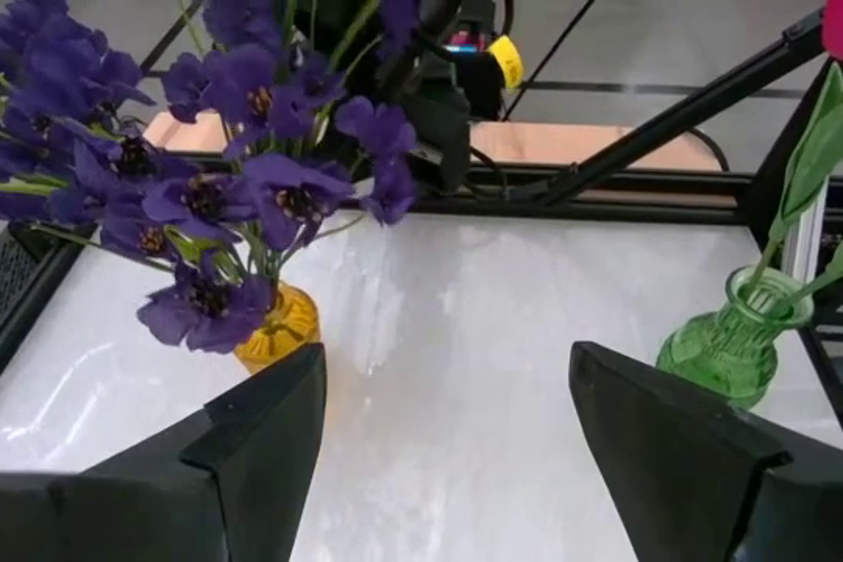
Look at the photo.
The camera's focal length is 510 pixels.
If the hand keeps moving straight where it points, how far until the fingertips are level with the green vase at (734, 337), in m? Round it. 0.21 m
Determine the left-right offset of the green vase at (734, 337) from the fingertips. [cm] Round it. right by 22 cm
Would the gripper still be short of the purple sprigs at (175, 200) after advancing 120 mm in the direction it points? no
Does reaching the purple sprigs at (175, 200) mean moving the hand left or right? left
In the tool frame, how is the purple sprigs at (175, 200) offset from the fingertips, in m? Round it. left by 0.08 m, up by 0.03 m, forward by 0.06 m
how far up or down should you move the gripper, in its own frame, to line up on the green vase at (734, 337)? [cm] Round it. down by 9 cm
